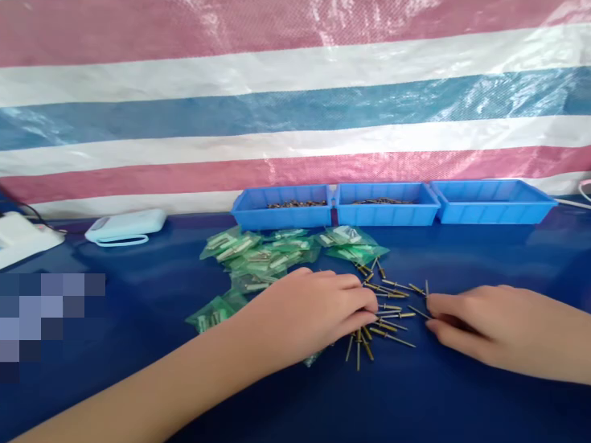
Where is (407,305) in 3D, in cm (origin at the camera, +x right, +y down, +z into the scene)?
(11.2, 11.0, 24.3)

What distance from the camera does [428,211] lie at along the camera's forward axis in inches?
13.24

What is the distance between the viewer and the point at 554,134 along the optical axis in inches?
13.08

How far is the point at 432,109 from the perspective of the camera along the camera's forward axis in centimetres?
35.2

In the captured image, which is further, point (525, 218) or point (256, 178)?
point (256, 178)

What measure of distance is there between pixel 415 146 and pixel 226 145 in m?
0.314

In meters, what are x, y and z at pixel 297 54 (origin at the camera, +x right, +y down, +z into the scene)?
(0.003, -0.273, 0.303)

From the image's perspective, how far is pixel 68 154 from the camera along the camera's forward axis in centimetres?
47.4

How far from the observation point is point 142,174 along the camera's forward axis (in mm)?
500

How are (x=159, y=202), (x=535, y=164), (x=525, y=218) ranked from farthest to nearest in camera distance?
(x=159, y=202) → (x=535, y=164) → (x=525, y=218)

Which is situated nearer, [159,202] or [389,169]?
[389,169]

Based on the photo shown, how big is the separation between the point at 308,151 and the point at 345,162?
0.227 ft

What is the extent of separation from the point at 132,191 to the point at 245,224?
29.0 cm

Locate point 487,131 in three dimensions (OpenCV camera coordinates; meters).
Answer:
(0.291, -0.182, 0.345)

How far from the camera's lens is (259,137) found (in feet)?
1.379

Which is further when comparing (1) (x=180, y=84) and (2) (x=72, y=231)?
(2) (x=72, y=231)

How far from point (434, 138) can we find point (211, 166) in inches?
15.15

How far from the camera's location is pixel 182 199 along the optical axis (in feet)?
1.726

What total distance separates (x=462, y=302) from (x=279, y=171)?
0.375 metres

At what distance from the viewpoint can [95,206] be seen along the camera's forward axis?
54.2cm

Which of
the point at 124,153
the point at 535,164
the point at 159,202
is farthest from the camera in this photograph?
the point at 159,202

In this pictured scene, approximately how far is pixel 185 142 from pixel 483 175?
51.2 centimetres

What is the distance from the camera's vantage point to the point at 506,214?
1.066 ft
